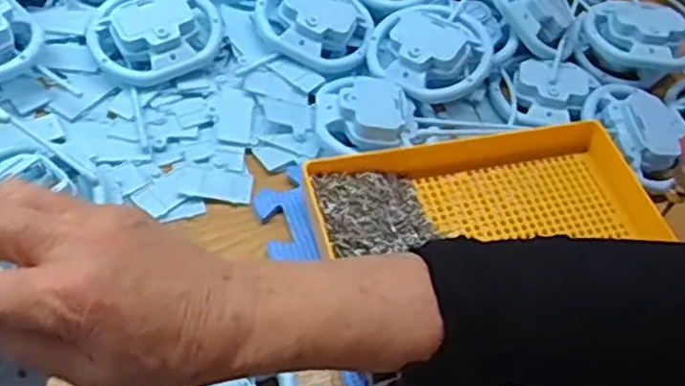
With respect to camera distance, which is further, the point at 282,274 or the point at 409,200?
the point at 409,200

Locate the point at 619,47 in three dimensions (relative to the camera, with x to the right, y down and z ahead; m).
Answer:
(0.260, -0.136, 0.648)

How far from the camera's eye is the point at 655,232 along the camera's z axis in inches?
20.64

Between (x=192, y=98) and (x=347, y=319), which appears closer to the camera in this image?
(x=347, y=319)

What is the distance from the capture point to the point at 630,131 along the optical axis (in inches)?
23.13

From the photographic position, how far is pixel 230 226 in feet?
1.722

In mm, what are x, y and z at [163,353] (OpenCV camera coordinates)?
(-71, 64, 293)

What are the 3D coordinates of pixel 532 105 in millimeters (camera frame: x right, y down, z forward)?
(168, -77, 616)

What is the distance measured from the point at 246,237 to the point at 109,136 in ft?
0.448

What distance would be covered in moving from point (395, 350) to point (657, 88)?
0.531 m

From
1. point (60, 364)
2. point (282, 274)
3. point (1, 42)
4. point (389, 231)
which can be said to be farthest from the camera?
point (1, 42)

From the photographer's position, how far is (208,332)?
0.982 feet

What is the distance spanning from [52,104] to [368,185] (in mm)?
263

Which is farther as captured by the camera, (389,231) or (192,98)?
(192,98)

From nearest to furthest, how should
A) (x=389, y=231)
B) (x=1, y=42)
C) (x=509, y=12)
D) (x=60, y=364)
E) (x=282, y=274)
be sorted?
(x=60, y=364) → (x=282, y=274) → (x=389, y=231) → (x=1, y=42) → (x=509, y=12)

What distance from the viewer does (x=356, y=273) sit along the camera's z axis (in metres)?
0.328

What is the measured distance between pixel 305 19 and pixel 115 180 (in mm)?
206

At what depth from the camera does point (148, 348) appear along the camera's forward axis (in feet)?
0.950

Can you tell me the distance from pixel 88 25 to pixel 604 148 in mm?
436

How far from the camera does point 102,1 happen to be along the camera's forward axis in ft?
2.078

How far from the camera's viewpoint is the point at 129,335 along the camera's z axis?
0.284 metres

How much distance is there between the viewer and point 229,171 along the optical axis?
0.545m

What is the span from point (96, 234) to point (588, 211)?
386 millimetres
